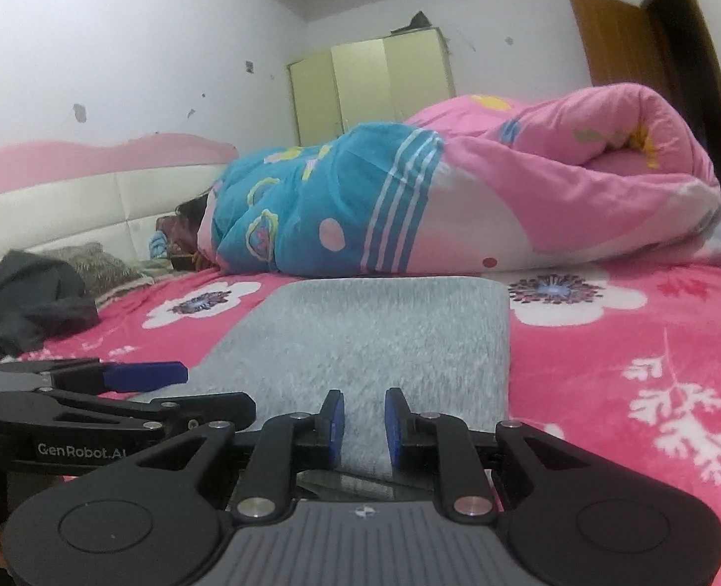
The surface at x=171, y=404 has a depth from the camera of 14 cm.
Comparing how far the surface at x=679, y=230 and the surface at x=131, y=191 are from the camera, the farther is the surface at x=131, y=191.
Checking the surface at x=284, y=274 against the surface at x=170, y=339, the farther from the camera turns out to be the surface at x=284, y=274.
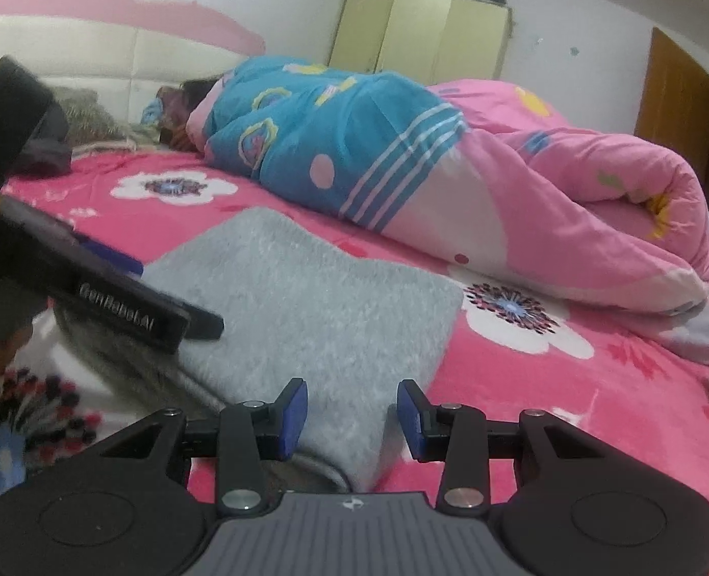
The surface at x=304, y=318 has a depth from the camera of 24 cm.
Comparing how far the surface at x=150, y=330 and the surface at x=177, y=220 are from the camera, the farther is the surface at x=177, y=220.
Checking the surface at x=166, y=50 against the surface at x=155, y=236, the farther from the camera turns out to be the surface at x=166, y=50.
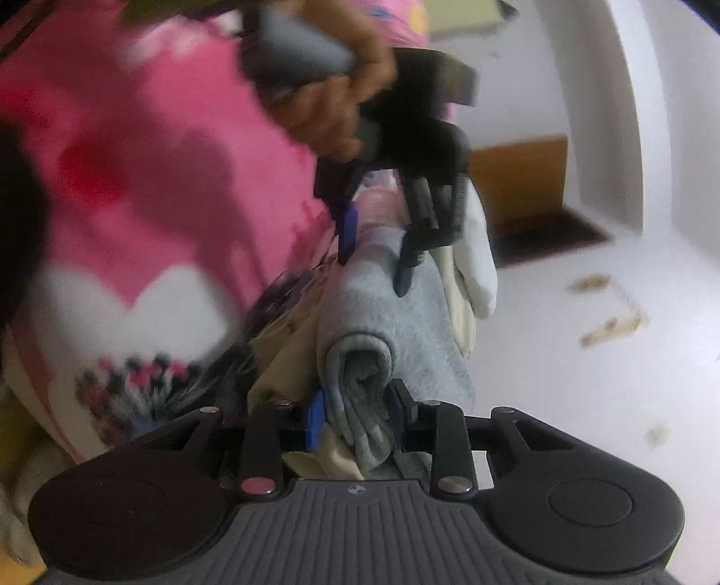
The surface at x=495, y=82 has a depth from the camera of 218 cm.
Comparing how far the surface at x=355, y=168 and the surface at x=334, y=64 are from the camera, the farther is the surface at x=355, y=168.
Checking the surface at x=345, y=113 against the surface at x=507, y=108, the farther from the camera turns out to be the surface at x=507, y=108.
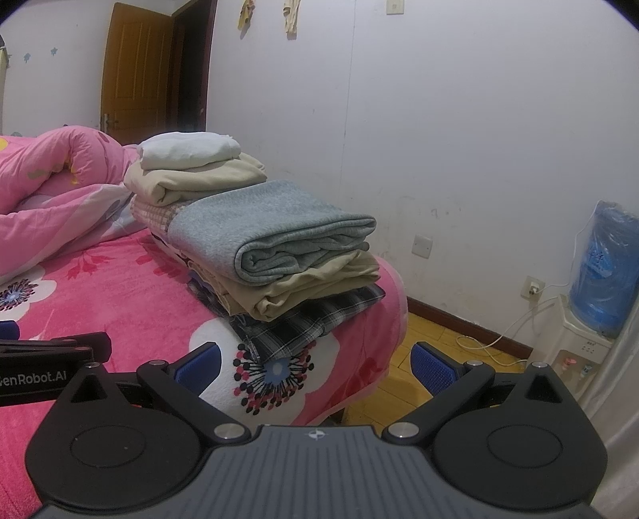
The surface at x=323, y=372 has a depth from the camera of 44 cm.
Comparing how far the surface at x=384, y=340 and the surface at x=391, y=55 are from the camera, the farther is the surface at x=391, y=55.
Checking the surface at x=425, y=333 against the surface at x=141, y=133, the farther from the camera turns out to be the surface at x=141, y=133.
